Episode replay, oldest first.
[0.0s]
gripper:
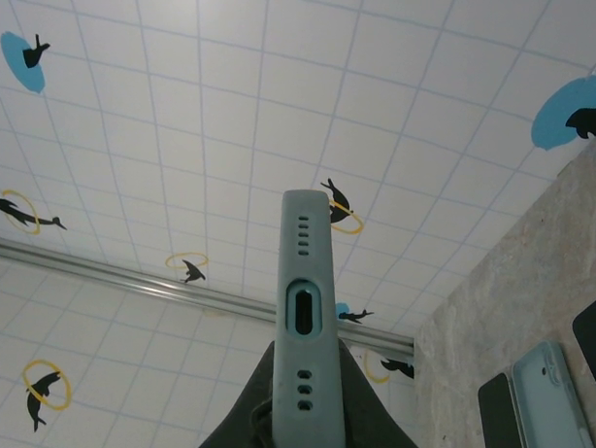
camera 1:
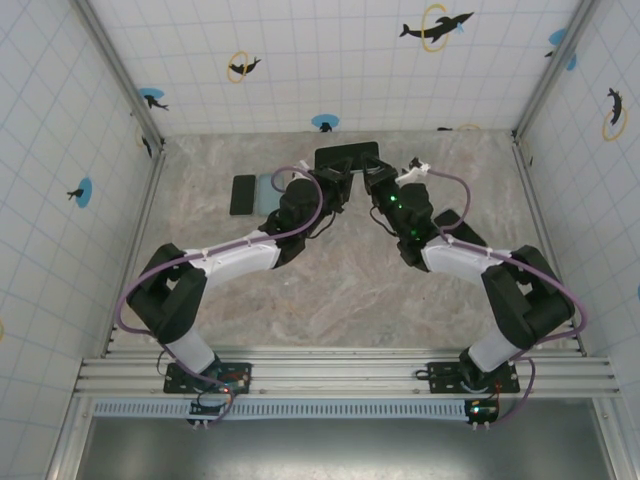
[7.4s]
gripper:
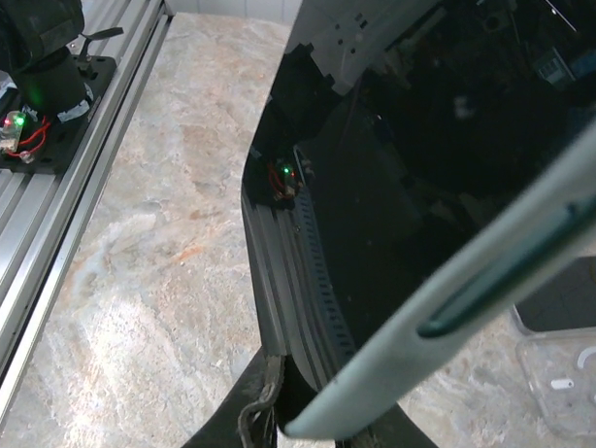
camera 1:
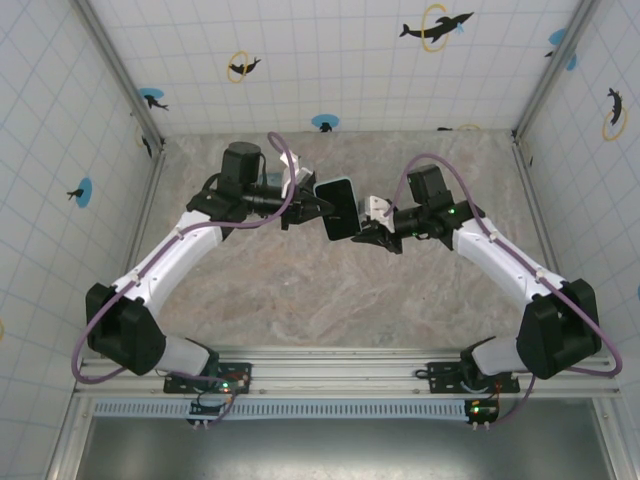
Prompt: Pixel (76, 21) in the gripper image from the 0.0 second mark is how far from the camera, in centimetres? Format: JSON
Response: {"answer_cm": 43.3}

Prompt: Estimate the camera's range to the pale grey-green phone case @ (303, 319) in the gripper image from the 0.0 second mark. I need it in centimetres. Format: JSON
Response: {"answer_cm": 7.6}

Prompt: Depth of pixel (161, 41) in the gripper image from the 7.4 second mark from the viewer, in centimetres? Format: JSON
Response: {"answer_cm": 54.8}

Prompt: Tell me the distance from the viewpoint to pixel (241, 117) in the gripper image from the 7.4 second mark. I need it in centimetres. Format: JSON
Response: {"answer_cm": 45.6}

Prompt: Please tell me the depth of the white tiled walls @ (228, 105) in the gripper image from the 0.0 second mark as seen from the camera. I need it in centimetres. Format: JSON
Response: {"answer_cm": 47.9}

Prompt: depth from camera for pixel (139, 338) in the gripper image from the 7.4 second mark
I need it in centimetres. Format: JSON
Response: {"answer_cm": 29.4}

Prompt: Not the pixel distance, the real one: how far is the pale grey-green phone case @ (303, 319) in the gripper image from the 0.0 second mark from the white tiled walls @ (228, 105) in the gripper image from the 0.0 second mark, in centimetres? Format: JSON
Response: {"answer_cm": 44.6}

